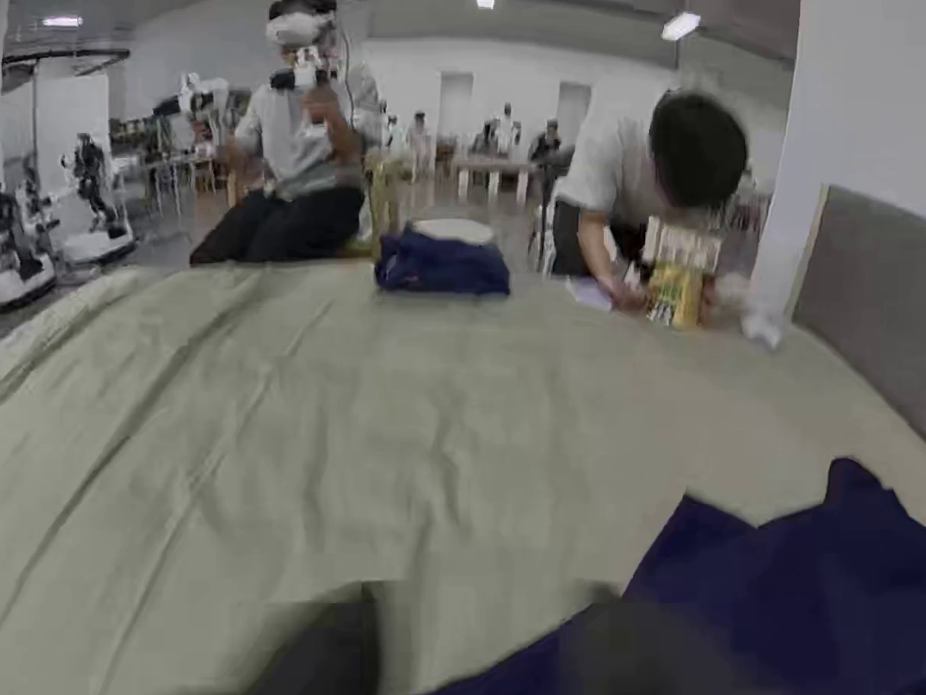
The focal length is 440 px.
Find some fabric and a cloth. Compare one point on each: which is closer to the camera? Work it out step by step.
Fabric: at (178, 456), depth ≈ 39.3 cm
Cloth: at (415, 263), depth ≈ 79.0 cm
Comparison: 39.3 < 79.0
Answer: fabric
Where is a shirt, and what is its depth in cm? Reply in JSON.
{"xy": [276, 131], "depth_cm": 109.7}
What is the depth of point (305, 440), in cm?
43.7
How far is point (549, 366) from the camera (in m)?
0.62
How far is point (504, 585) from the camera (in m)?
0.32
